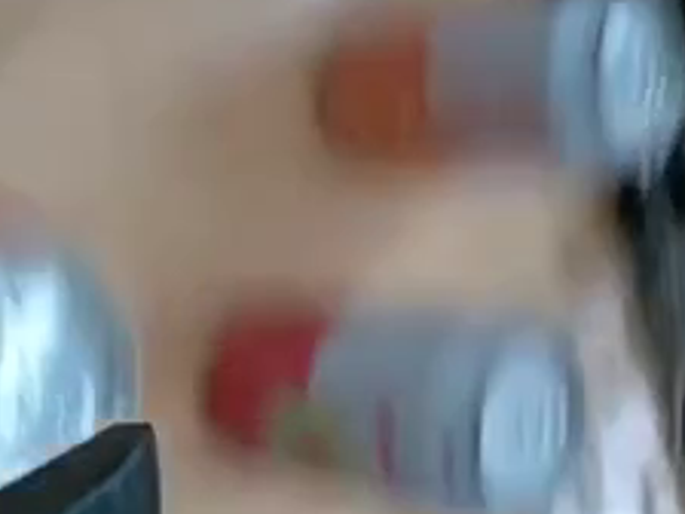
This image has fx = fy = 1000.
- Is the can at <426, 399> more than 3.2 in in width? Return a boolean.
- false
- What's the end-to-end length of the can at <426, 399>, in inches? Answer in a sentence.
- The object referred to as the can at <426, 399> is roughly 5.1 in long.
